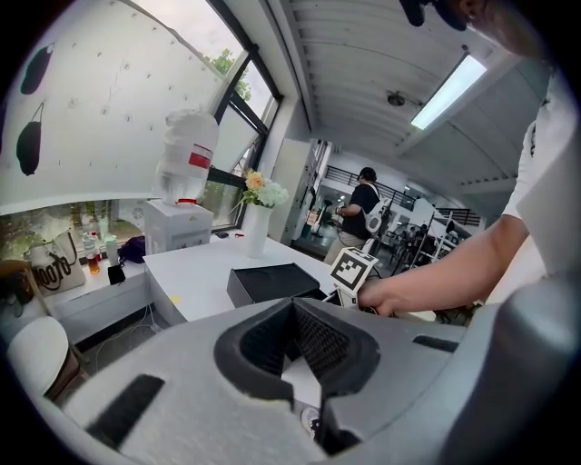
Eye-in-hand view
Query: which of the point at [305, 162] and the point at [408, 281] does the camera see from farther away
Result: The point at [305, 162] is deeper.
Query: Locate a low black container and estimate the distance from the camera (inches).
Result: [271, 281], 14.5 inches
